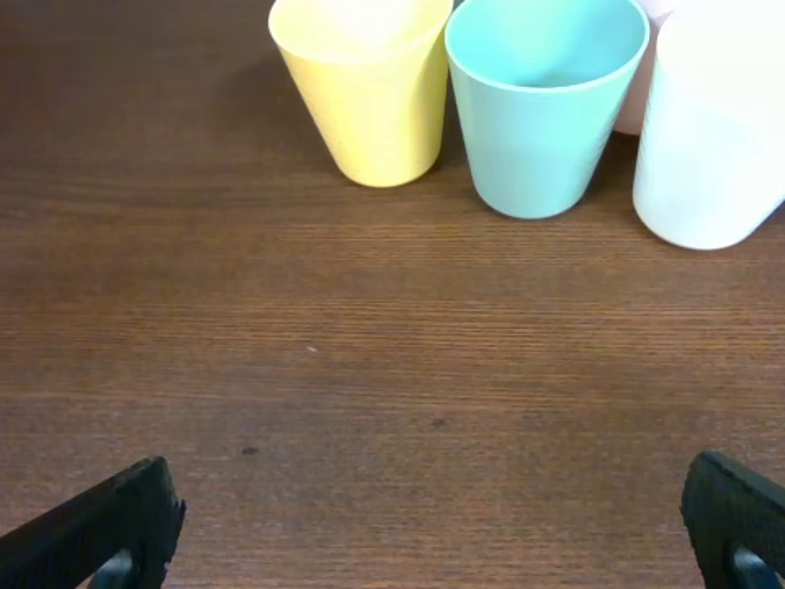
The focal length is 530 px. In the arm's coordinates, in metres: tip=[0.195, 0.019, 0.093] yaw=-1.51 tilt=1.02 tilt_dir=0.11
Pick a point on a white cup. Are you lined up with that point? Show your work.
White cup: pixel (774, 71)
Spot straight below the gripper: (457, 556)
Gap right in the picture: about 0.123 m
Gap up in the picture: about 0.153 m
Picture right, in the arm's axes = (cos(yaw), sin(yaw)) = (cos(-1.51), sin(-1.51)) = (0.061, -0.998)
Picture up, in the arm's axes = (-sin(yaw), cos(yaw)) = (0.998, 0.061)
Move = gap right * picture right + gap up * picture up = 0.123 * (0.061, -0.998) + 0.153 * (0.998, 0.061) = (0.160, -0.113) m
Goal = tip + move = (0.195, 0.019) + (0.160, -0.113) = (0.355, -0.094) m
Length of the move = sqrt(0.160^2 + (-0.113)^2) = 0.196 m
Lined up (within 0.02 m)? 0.196 >= 0.02, so no
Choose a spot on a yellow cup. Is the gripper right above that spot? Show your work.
Yellow cup: pixel (372, 95)
Spot straight below the gripper: (457, 556)
Gap right in the picture: about -0.031 m
Gap up in the picture: about 0.166 m
Picture right, in the arm's axes = (cos(yaw), sin(yaw)) = (cos(-1.51), sin(-1.51)) = (0.061, -0.998)
Picture up, in the arm's axes = (-sin(yaw), cos(yaw)) = (0.998, 0.061)
Move = gap right * picture right + gap up * picture up = -0.031 * (0.061, -0.998) + 0.166 * (0.998, 0.061) = (0.164, 0.041) m
Goal = tip + move = (0.195, 0.019) + (0.164, 0.041) = (0.359, 0.060) m
Length of the move = sqrt(0.164^2 + 0.041^2) = 0.169 m
Lined up (within 0.02 m)? 0.169 >= 0.02, so no
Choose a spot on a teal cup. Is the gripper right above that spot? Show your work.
Teal cup: pixel (545, 54)
Spot straight below the gripper: (457, 556)
Gap right in the picture: about 0.046 m
Gap up in the picture: about 0.205 m
Picture right, in the arm's axes = (cos(yaw), sin(yaw)) = (cos(-1.51), sin(-1.51)) = (0.061, -0.998)
Picture up, in the arm's axes = (-sin(yaw), cos(yaw)) = (0.998, 0.061)
Move = gap right * picture right + gap up * picture up = 0.046 * (0.061, -0.998) + 0.205 * (0.998, 0.061) = (0.207, -0.033) m
Goal = tip + move = (0.195, 0.019) + (0.207, -0.033) = (0.402, -0.014) m
Length of the move = sqrt(0.207^2 + (-0.033)^2) = 0.210 m
Lined up (within 0.02 m)? 0.210 >= 0.02, so no
